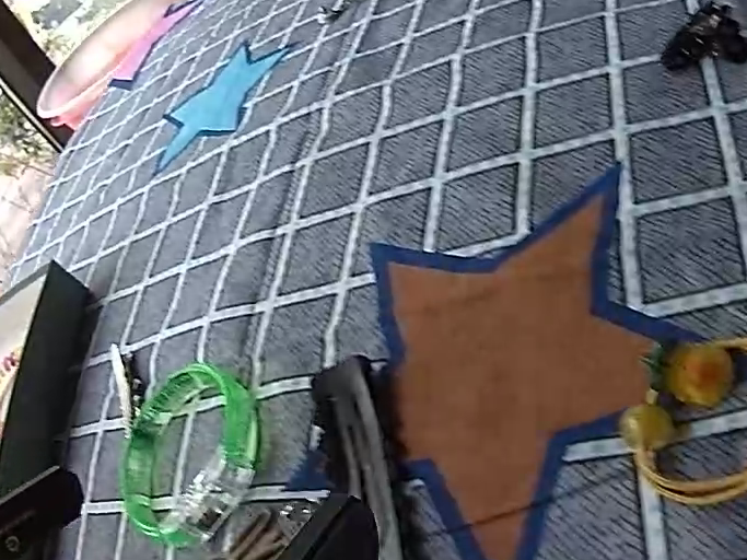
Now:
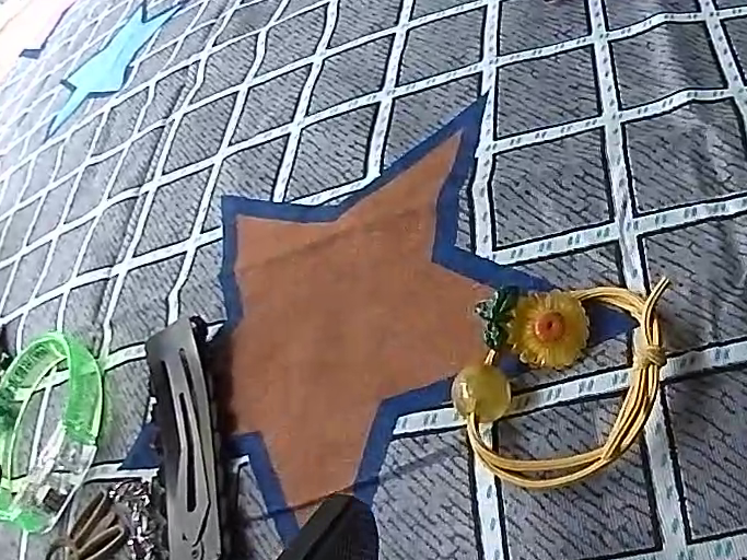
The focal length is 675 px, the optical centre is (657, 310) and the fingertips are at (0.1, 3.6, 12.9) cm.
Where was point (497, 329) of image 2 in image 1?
[658, 374]
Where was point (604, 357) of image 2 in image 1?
out of view
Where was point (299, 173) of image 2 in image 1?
[447, 225]
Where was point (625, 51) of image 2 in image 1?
[743, 124]
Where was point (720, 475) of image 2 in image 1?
out of view
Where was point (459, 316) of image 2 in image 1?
[622, 362]
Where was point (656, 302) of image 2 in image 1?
out of view
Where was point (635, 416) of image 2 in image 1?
out of view
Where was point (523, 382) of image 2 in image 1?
[679, 417]
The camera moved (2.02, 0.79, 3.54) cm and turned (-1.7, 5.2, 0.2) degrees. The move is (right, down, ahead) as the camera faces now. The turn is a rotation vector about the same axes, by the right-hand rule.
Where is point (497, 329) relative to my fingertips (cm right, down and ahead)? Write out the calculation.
In image 1: (658, 374)
Lens distortion: small
Corrected for the turn = (658, 374) rotated by (1.7, -5.2, -0.2) degrees = (597, 354)
Parallax in x = 597 - 497 = 100 px
Pixels from centre = 597 - 657 = -60 px
Depth = (focal length × move right - pixels from centre × move ahead) / parallax = (675 × 2.02 - (-60) × 3.54) / 100 = (1363.5 - (-212.4)) / 100 = 1575.9 / 100 = 15.8 cm
Right of the camera = (x - centre x) × depth / focal length = (497 - 657) × 15.8 / 675 = -3.7 cm
Down from the camera = (y - centre y) × depth / focal length = (329 - 310) × 15.8 / 675 = 0.4 cm
Offset = (right, down, depth) - fingertips = (-3.7, 0.4, 15.8) - (0.1, 3.6, 12.9) = (-3.8, -3.2, 2.9) cm
Between the fingers? no
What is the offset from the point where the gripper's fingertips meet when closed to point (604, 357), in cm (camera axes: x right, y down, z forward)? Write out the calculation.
In image 1: out of view, so can't triangulate
Depth by eye ≈ 15.7 cm
Right of the camera = (x - centre x) × depth / focal length = (604 - 657) × 15.7 / 675 = -1.2 cm
Down from the camera = (y - centre y) × depth / focal length = (357 - 310) × 15.7 / 675 = 1.1 cm
Offset = (right, down, depth) - fingertips = (-1.2, 1.1, 15.7) - (0.1, 3.6, 12.9) = (-1.3, -2.5, 2.8) cm
Between the fingers? no
